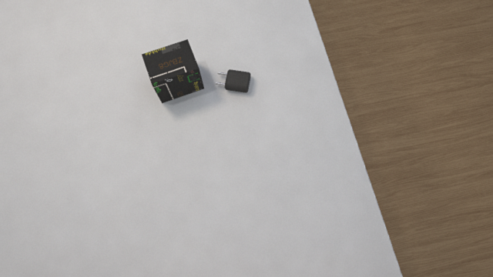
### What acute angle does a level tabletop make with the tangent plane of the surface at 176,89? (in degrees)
90

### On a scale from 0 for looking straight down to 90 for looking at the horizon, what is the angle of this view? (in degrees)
19

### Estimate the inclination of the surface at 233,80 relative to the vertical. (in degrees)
88

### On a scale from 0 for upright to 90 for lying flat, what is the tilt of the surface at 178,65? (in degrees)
90

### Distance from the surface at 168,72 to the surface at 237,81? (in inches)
4

